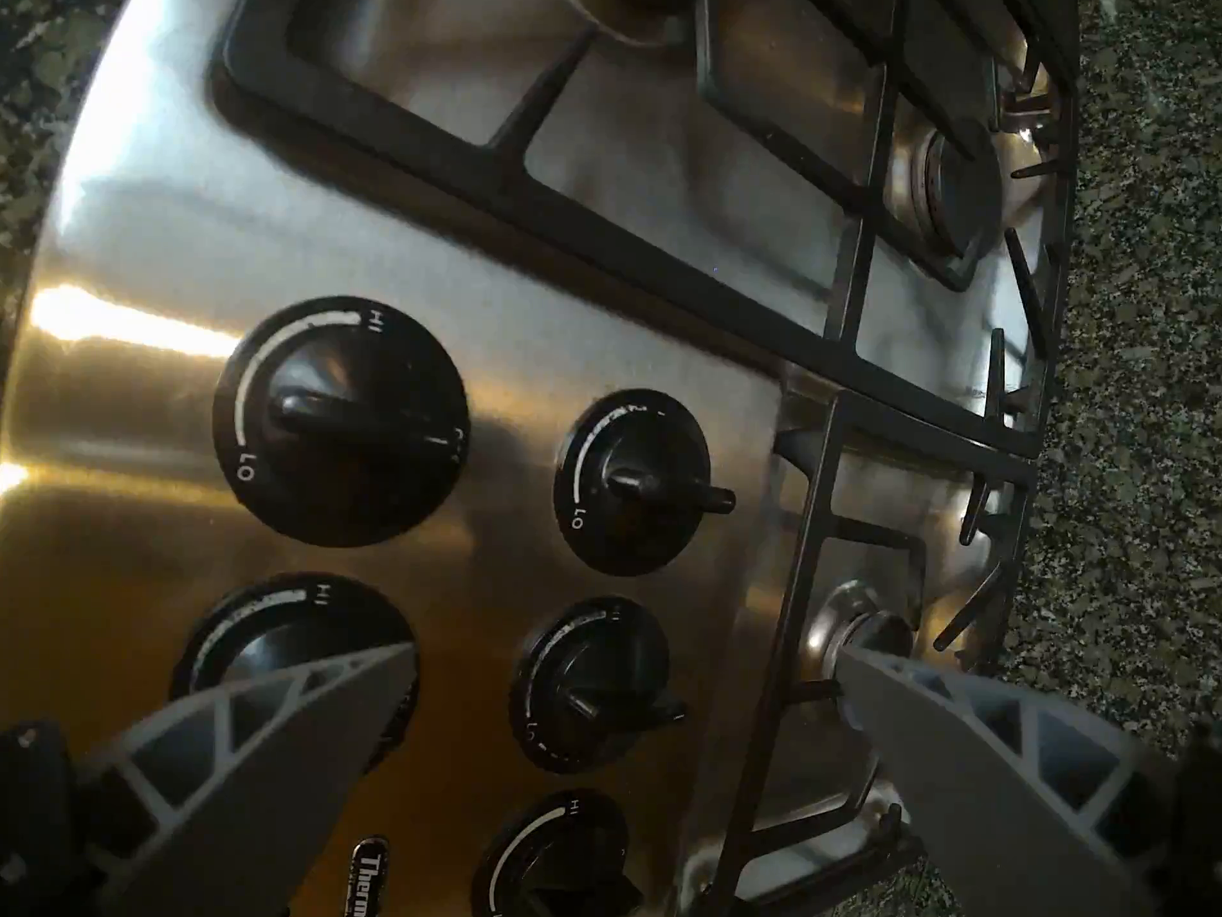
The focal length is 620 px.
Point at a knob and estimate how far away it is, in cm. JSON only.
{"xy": [341, 416], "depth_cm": 14.4}
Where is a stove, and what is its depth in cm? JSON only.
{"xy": [547, 283], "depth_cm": 19.9}
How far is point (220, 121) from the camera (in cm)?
14.0
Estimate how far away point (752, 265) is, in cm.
27.4
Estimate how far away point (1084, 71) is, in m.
0.450
